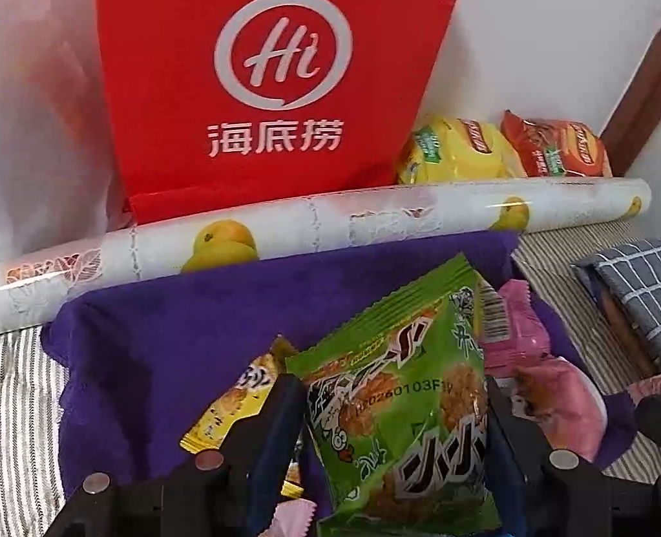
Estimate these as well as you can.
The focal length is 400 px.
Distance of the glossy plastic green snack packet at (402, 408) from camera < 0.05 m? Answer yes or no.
No
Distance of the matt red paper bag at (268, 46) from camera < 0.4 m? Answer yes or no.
Yes
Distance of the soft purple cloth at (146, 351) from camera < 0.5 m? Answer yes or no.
Yes
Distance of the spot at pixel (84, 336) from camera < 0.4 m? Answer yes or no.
Yes
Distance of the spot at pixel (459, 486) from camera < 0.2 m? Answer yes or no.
Yes
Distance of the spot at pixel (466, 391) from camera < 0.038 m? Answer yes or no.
No
